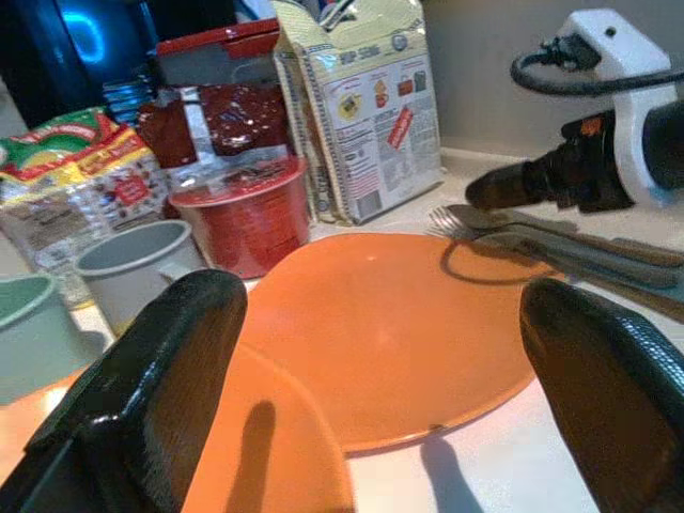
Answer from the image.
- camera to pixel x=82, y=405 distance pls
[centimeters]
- Roughly 5.7 cm.
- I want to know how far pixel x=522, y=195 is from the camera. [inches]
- Maybe 11.3 in.
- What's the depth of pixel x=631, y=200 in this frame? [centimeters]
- The camera is 23.4 cm from pixel x=631, y=200.
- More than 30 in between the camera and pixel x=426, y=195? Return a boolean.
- False
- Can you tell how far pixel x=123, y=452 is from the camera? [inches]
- Maybe 2.2 in.
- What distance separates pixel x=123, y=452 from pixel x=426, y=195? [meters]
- I'd say 0.454 m.
